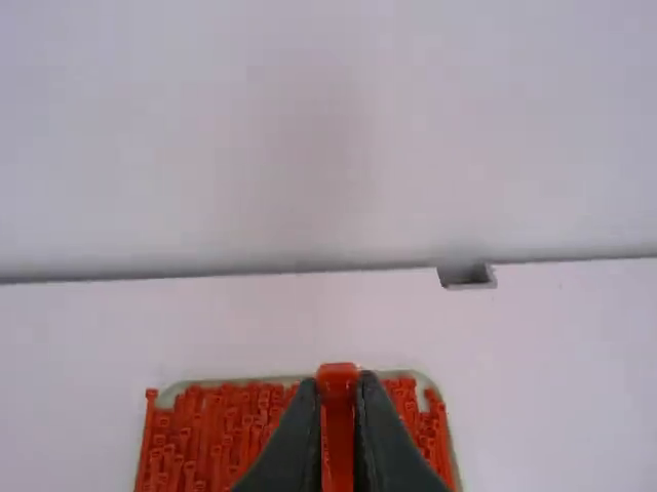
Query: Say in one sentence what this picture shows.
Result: A gripper with dark fingers holds a red object above a pale tray filled with many similar red pieces on a white surface.
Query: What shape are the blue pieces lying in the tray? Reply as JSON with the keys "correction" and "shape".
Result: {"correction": "The pieces in the tray are red, not blue.", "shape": "long and thin"}
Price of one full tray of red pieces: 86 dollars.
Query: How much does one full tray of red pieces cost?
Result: 86 dollars
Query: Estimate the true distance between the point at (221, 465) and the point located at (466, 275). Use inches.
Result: 13 in
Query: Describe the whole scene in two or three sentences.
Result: The view looks toward a plain, pale surface with a dark line running across it and a small grey notch-like feature on the right side of that line. Near the bottom, a light-coloured tray holds many thin red pieces. Dark gripper fingers reach in from the lower edge with a red object between them.
